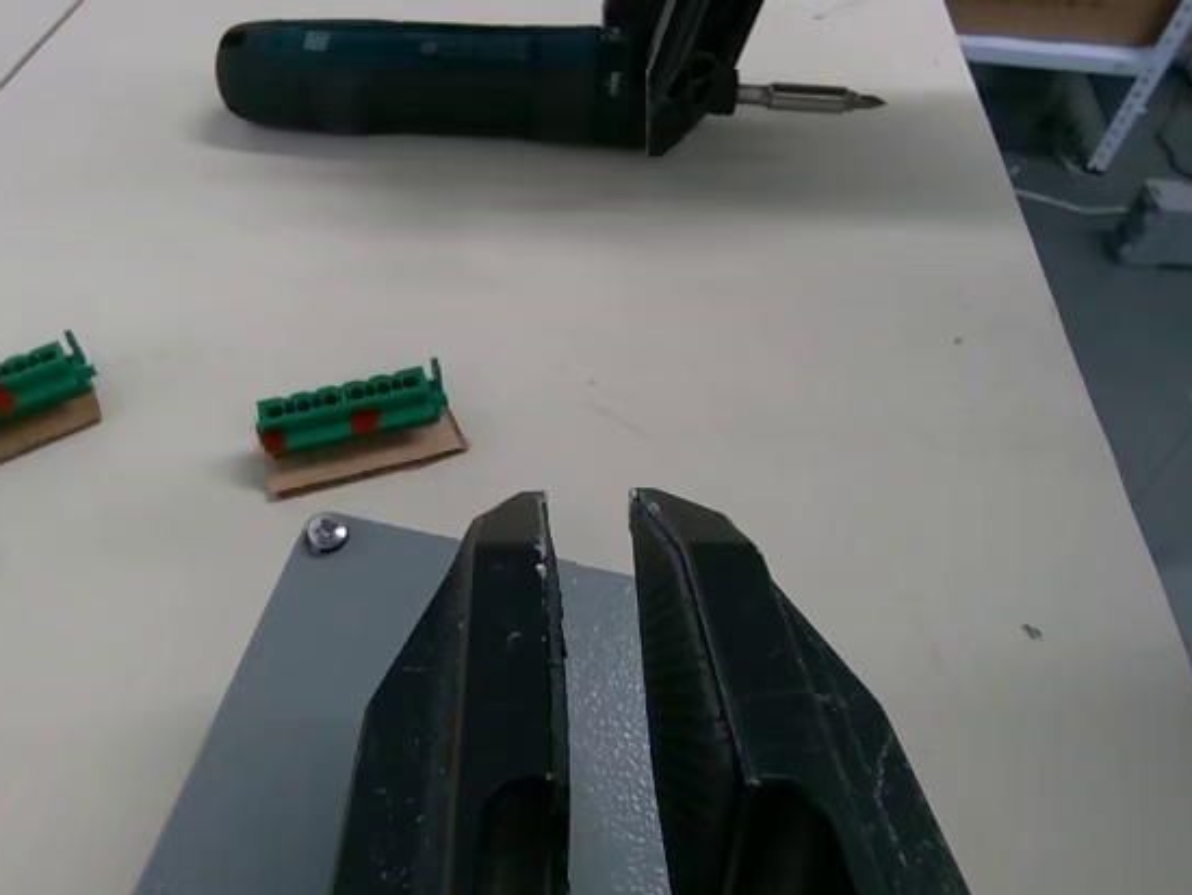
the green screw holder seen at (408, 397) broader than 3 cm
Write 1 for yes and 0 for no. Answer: 0
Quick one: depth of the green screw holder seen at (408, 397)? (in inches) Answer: Looks like 8.5 in.
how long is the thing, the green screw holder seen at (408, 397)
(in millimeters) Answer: Best guess, 47 mm.
